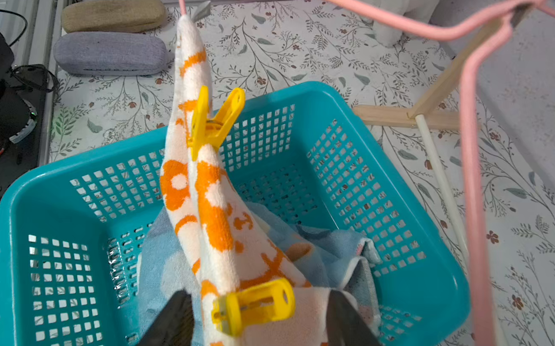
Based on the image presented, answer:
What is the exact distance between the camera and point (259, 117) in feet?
1.076

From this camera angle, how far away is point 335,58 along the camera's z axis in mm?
522

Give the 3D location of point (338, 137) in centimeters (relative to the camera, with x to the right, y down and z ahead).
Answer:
(7.2, -4.2, 34.8)

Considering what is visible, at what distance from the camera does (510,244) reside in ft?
1.389

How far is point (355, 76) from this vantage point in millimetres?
510

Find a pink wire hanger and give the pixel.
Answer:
(360,9)

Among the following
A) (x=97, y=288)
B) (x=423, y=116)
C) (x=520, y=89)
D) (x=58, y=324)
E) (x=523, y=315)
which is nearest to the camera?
(x=58, y=324)

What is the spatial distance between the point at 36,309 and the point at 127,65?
314mm

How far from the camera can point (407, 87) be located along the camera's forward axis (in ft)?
1.702

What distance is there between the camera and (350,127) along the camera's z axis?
0.329 meters

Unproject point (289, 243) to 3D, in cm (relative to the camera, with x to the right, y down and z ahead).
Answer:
(1.2, 6.6, 30.2)

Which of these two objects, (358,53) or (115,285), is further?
(358,53)

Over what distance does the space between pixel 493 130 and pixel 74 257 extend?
2.098 ft

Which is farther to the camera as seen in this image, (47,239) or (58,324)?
(47,239)

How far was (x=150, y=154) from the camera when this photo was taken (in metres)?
0.287

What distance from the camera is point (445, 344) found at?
354 mm

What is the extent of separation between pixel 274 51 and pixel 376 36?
0.213 metres

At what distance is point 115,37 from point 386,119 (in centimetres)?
44.4
